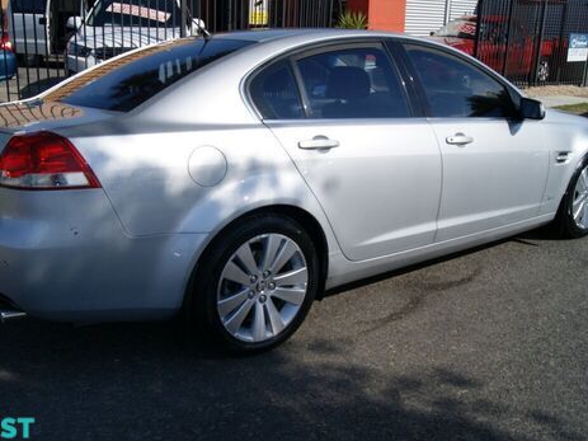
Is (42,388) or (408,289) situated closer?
(42,388)

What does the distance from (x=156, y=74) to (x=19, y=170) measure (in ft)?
3.41

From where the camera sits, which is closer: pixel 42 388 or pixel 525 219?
pixel 42 388

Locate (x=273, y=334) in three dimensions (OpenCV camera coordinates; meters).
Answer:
(-0.11, 0.60, 3.70)

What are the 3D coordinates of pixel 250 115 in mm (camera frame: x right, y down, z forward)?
(-217, -530, 3570)

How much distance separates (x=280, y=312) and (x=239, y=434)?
2.95 ft

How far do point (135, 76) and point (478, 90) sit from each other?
7.43ft

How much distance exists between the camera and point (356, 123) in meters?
3.94

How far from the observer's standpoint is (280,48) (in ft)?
12.5

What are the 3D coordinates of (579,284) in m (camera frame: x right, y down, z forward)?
(1.95, 0.43, 4.87)

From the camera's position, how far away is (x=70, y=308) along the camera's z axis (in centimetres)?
315

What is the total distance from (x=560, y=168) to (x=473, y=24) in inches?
497

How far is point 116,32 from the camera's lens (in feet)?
35.6

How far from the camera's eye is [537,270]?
5.13 meters

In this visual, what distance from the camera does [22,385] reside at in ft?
10.8

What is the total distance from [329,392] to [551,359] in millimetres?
1245

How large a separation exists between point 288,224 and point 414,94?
4.19 feet

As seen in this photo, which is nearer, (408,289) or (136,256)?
(136,256)

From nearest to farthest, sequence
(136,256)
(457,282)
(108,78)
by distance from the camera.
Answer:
(136,256)
(108,78)
(457,282)

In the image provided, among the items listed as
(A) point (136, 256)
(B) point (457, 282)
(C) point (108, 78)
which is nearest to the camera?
(A) point (136, 256)

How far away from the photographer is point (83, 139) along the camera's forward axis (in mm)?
3081

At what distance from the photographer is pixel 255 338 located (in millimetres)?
3623

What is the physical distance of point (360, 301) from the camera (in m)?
4.46
